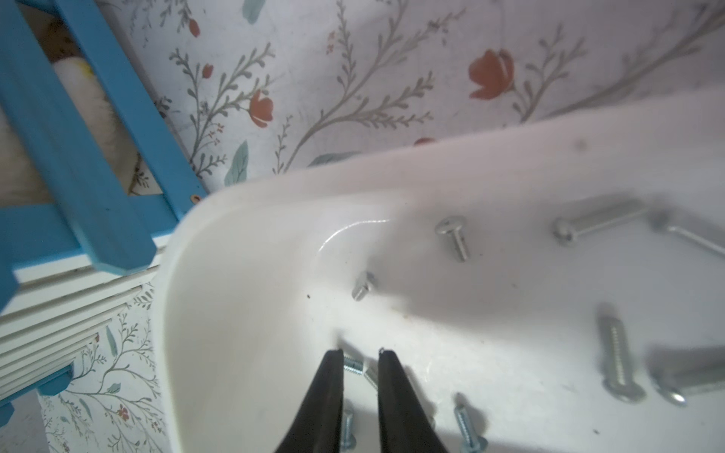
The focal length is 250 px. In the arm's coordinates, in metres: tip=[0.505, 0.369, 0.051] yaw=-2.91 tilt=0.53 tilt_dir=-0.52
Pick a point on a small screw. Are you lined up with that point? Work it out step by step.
Small screw: pixel (353, 367)
Spot straight below the gripper: (382, 333)
Error right in the image ≈ -0.014 m
Error up in the image ≈ -0.019 m
Image right, in the arm's axes = (cos(yaw), sin(yaw)) = (cos(-2.91), sin(-2.91)) = (-0.973, -0.230)
Image up, in the arm's axes = (-sin(yaw), cos(yaw)) = (0.230, -0.973)
Move = error right × image right + error up × image up = -0.014 × (-0.973, -0.230) + (-0.019) × (0.230, -0.973) = (0.009, 0.022) m
New position = tip + move = (0.505, 0.369) + (0.009, 0.022) = (0.514, 0.391) m
Length of the move = √(0.009² + 0.022²) = 0.024 m
Lined up (within 0.02 m)? 0.024 ≥ 0.02, so no
